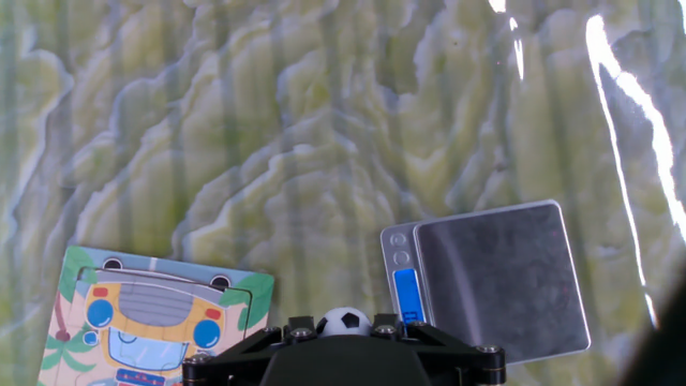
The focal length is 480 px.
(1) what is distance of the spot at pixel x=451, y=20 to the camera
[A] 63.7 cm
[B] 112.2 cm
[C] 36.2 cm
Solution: C
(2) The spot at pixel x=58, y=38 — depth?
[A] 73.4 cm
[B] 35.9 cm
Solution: B
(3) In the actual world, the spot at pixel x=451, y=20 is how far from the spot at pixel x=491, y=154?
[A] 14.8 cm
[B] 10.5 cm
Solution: B
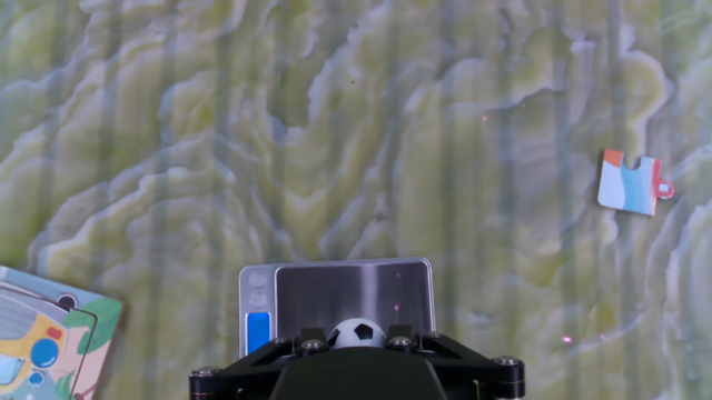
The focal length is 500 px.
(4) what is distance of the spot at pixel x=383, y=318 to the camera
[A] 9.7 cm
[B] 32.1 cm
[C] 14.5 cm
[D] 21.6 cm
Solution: B
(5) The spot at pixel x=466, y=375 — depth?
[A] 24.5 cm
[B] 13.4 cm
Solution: B
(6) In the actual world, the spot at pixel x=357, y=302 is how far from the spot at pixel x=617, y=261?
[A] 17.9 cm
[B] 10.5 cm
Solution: A
